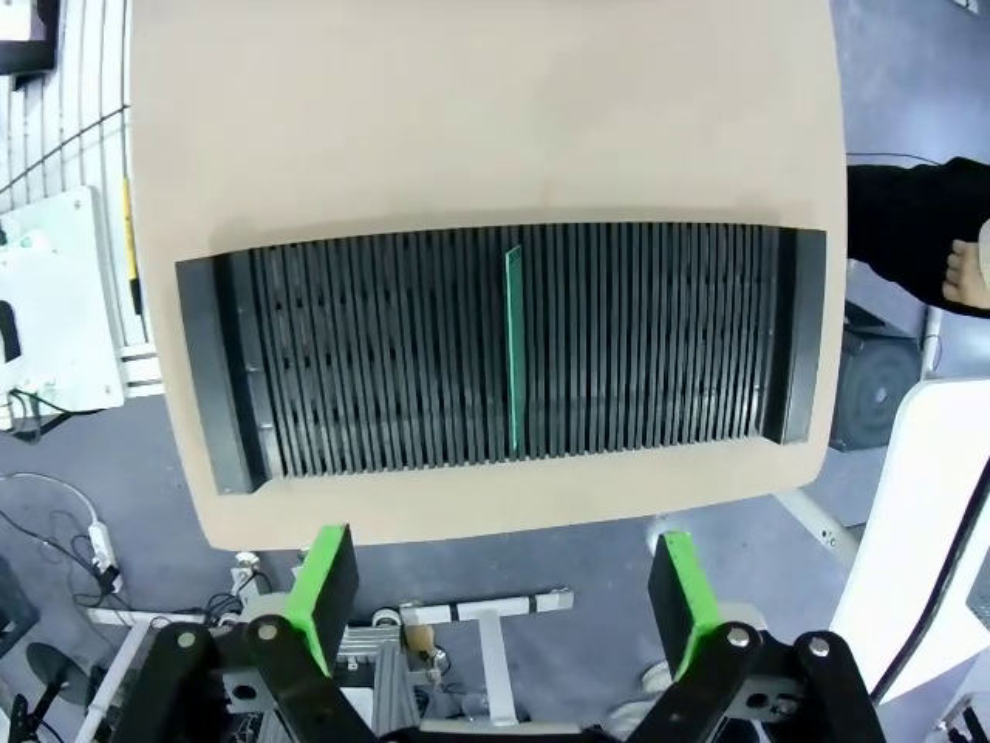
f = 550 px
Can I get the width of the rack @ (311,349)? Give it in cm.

17.9 centimetres

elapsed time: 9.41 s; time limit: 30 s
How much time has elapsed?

9.41 s

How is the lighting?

Bright and fairly even

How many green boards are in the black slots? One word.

One

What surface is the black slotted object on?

A beige tabletop

